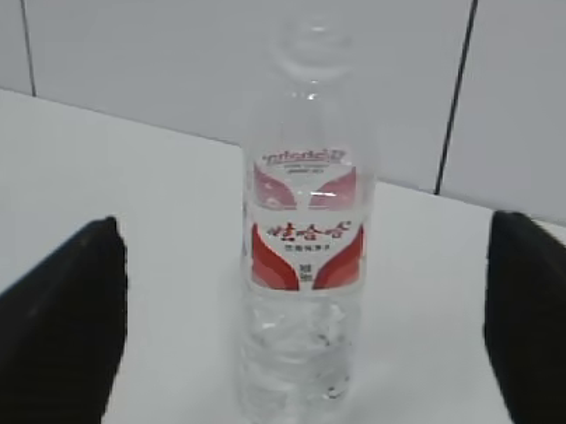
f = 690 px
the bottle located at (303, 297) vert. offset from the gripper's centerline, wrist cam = down by 13.2 cm
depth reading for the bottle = 31.6 cm
